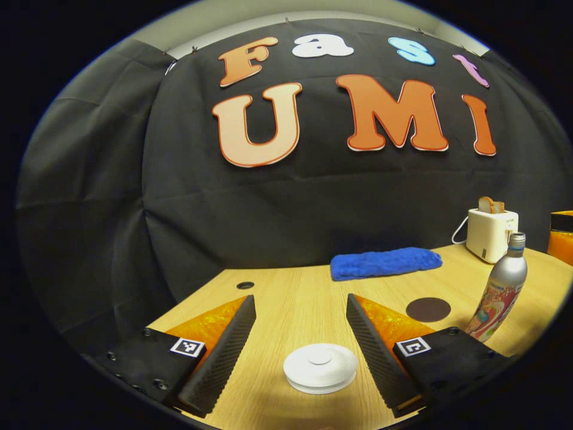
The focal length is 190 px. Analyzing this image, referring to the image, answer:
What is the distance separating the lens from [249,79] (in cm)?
51.6

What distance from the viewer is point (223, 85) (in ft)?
1.743

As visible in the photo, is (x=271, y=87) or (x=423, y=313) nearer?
(x=423, y=313)

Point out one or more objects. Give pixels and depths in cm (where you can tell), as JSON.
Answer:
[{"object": "lidded white teacup", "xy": [320, 368]}, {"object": "dark coaster", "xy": [428, 309], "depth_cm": 25.4}]

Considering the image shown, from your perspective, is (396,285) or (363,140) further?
(363,140)

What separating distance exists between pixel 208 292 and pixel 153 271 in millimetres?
296

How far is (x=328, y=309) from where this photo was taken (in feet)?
1.138

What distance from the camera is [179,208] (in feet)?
1.977

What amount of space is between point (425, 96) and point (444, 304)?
709 mm

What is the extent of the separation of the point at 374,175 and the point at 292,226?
0.312 meters

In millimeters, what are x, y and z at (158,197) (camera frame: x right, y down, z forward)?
(-473, -76, 589)

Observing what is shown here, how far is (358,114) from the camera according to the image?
47.7 centimetres

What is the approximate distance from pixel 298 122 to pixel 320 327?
1.973ft

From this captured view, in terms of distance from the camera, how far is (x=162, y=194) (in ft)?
1.934

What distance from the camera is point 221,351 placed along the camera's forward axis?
0.229 ft

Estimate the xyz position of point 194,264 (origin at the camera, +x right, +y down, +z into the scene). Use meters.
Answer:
(-0.349, 0.207, 0.638)

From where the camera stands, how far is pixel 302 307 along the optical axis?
0.373m

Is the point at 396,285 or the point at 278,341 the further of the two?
the point at 396,285
